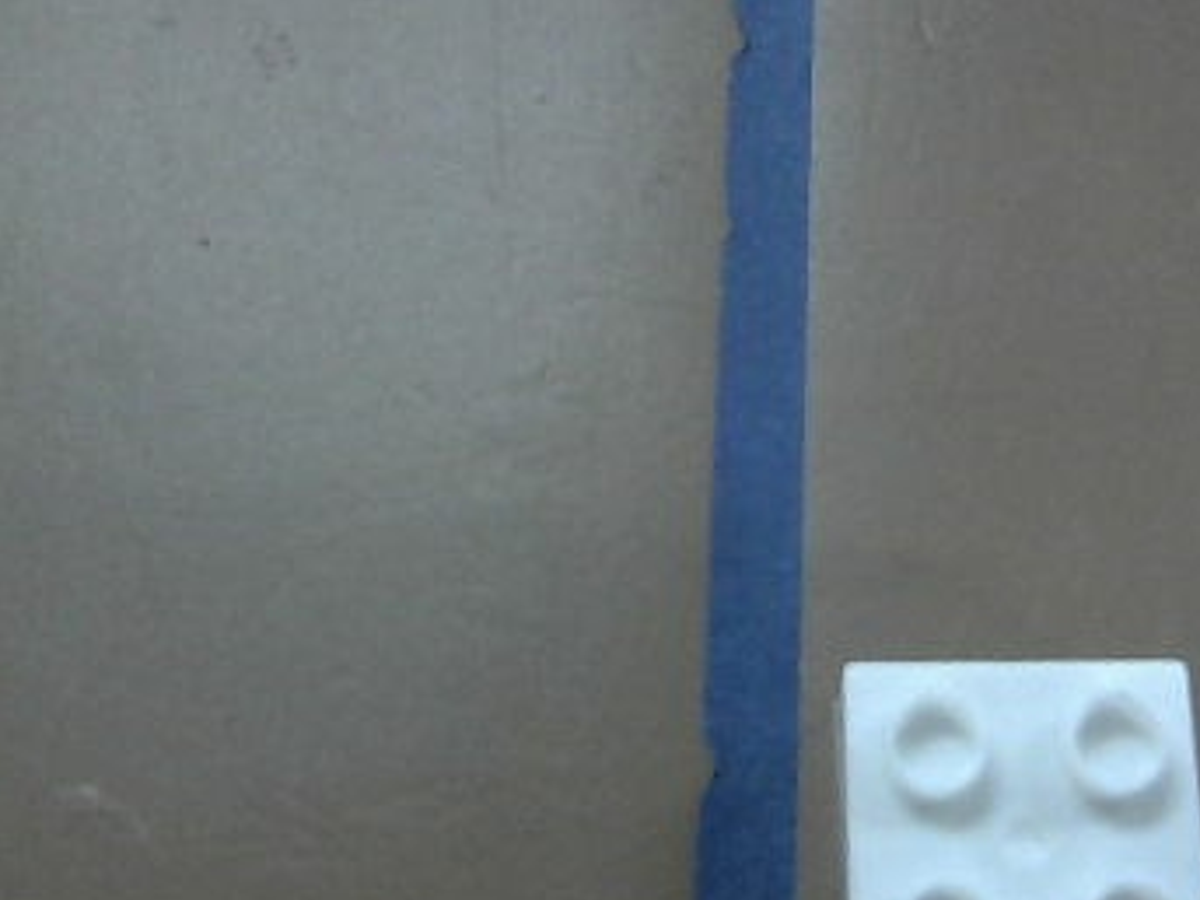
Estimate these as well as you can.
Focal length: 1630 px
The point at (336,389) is 0.0 inches above the work surface.
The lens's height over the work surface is 6.6 inches.
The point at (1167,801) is 0.8 inches above the work surface.
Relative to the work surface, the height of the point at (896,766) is 0.9 inches.
